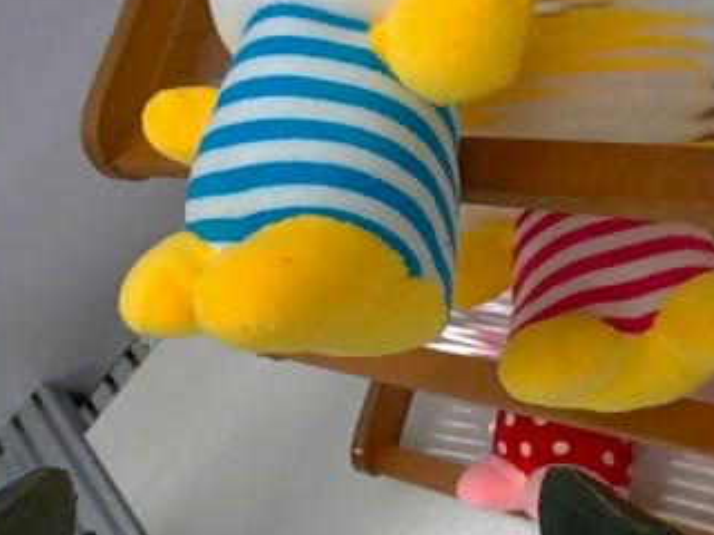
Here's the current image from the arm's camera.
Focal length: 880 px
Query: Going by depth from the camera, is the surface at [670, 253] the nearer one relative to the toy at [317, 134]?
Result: No
